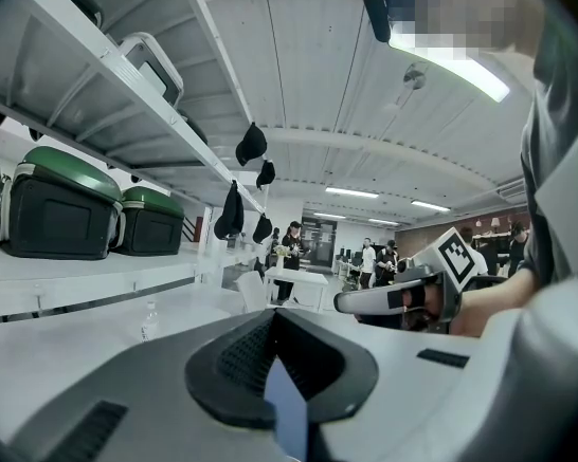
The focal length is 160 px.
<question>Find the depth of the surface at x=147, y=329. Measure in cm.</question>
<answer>Close to 36.4 centimetres.</answer>
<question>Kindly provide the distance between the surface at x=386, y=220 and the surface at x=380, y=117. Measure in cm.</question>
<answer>Best guess: 400.7 centimetres.</answer>
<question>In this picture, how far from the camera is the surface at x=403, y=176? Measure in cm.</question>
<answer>296.4 centimetres from the camera.</answer>
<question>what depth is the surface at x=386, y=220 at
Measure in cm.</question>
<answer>About 499.0 centimetres from the camera.</answer>
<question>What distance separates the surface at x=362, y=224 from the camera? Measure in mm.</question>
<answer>Maybe 5339 millimetres.</answer>
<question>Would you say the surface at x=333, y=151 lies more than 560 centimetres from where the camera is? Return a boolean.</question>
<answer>false</answer>
